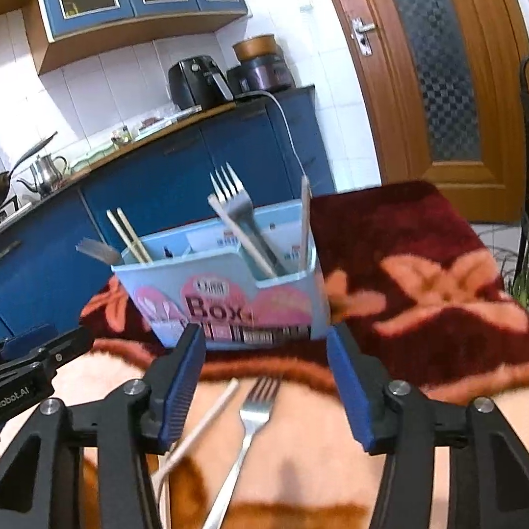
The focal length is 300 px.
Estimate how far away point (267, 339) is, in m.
0.266
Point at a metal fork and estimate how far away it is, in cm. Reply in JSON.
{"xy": [256, 410], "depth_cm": 20.5}
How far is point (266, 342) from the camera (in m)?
0.268
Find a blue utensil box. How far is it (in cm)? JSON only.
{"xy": [210, 284], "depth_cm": 24.0}
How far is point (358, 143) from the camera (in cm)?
144.5
